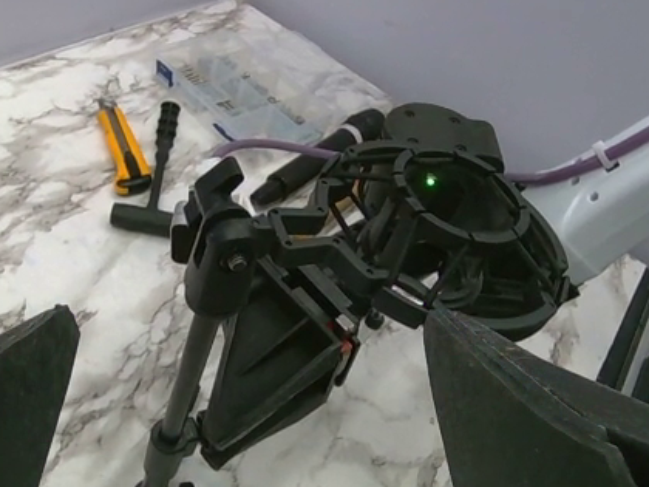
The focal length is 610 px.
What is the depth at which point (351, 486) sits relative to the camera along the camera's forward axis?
46.5 cm

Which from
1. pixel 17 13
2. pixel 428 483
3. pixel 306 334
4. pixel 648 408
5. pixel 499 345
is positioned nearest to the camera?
pixel 648 408

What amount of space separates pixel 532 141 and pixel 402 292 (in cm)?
57.3

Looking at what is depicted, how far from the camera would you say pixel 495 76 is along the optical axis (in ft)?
2.69

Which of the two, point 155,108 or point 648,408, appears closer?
point 648,408

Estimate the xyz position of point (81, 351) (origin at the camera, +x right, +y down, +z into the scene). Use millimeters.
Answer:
(-193, 86, 465)

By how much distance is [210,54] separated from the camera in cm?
79.8

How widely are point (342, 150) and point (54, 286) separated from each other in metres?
0.35

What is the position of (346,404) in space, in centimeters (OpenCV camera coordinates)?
(1.8, 13.6, 51.3)

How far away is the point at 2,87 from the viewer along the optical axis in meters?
0.64

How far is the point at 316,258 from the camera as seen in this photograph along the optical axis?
0.30m

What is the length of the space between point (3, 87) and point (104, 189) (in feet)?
0.62

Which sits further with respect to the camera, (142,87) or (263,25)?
(263,25)

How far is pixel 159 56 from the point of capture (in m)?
0.76

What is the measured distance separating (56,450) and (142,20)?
2.029 ft

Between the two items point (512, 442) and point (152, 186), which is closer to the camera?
point (512, 442)

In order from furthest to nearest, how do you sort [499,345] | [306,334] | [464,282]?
1. [464,282]
2. [306,334]
3. [499,345]

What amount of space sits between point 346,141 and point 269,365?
1.457 feet

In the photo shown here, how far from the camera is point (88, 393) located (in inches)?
17.52

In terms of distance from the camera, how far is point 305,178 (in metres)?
0.67

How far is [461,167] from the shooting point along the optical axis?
33.9 centimetres

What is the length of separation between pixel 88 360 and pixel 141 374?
0.04 m

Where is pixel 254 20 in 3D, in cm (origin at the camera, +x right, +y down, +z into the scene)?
(-10.7, -33.7, 91.4)
